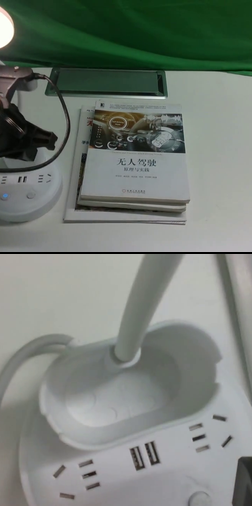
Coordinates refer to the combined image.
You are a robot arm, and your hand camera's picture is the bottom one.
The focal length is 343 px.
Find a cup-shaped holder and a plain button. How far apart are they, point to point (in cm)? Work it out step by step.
Cup-shaped holder: pixel (124, 388), depth ≈ 18.6 cm
Plain button: pixel (199, 502), depth ≈ 19.1 cm
Gap across the image ≈ 7.5 cm
Depth gap = 19.1 - 18.6 = 0.5 cm
Distance = √(gap across the image² + depth gap²) = √(7.5² + 0.5²) = 7.5 cm
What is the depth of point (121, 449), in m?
0.185
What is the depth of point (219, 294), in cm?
21.5
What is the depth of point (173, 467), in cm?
18.9
